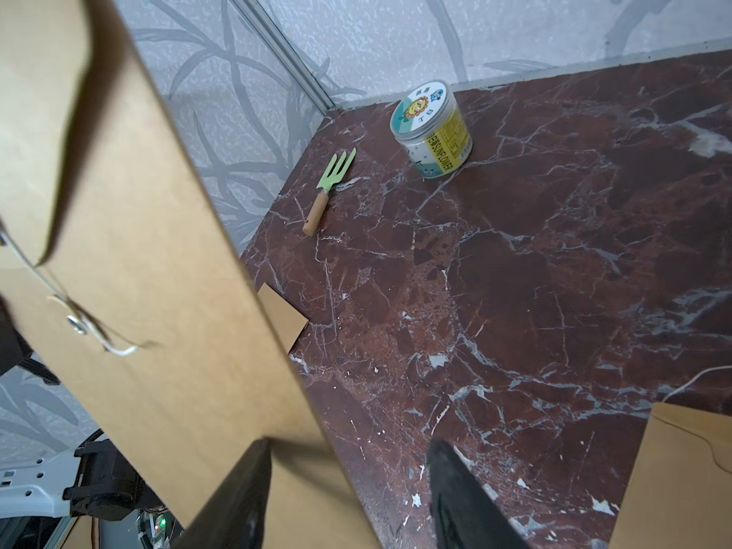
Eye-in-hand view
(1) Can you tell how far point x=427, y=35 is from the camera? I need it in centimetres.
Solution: 50.7
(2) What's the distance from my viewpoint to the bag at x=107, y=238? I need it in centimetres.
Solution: 7.5
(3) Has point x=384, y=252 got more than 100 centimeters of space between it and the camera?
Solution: No
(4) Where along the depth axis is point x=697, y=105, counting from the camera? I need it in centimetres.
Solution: 30.9
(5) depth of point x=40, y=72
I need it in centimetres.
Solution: 5.4
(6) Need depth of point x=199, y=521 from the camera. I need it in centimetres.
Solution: 6.2
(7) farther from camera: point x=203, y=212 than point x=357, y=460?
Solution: No
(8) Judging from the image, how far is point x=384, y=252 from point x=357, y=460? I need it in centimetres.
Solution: 25.1
